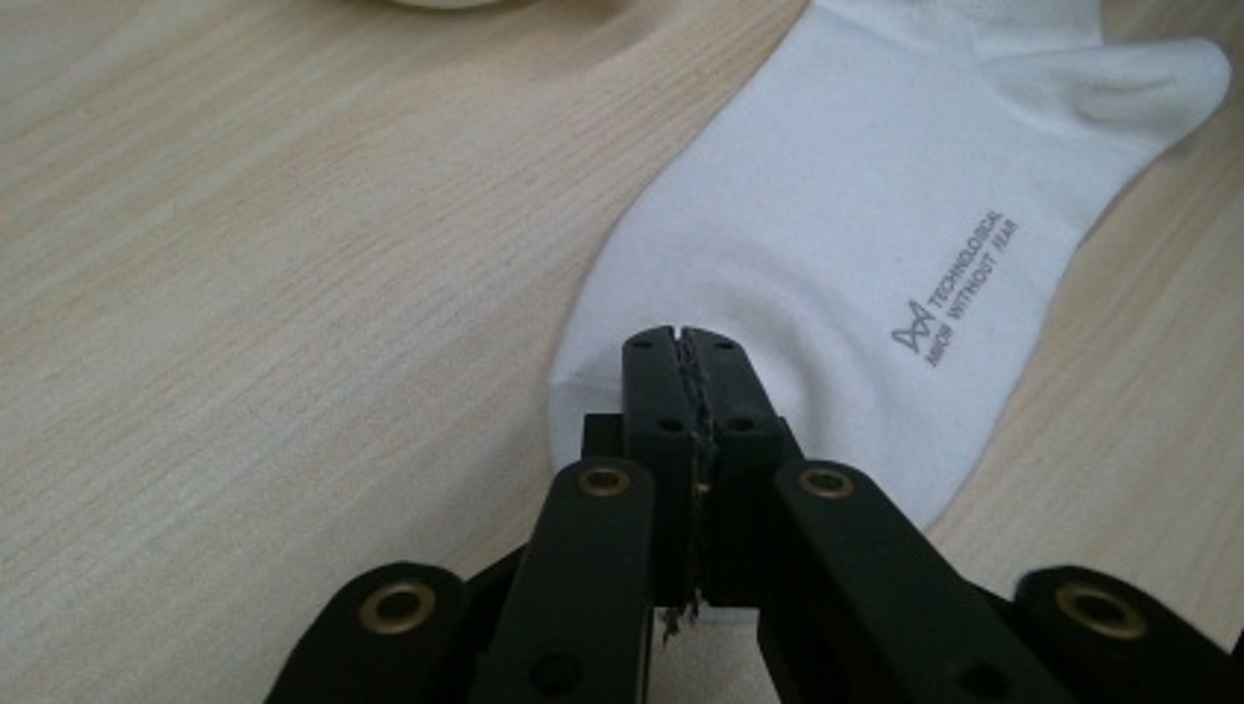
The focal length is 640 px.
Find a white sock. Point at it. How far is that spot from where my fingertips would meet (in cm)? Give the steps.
Where the fingertips would meet: pixel (676, 394), depth ~ 11.4 cm
White sock: pixel (858, 230), depth ~ 13.7 cm
Ahead = object depth - fingertip depth = 13.7 - 11.4 = 2.3 cm
Right of the fingertips ~ 4.1 cm
Down from the fingertips ~ -3.4 cm
Straight-line distance = sqrt(ahead**2 + right**2 + down**2) = sqrt(2.3**2 + 4.1**2 + (-3.4)**2) = 5.8 cm
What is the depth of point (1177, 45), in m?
0.164
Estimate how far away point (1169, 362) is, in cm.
13.6
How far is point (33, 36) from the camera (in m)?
0.127
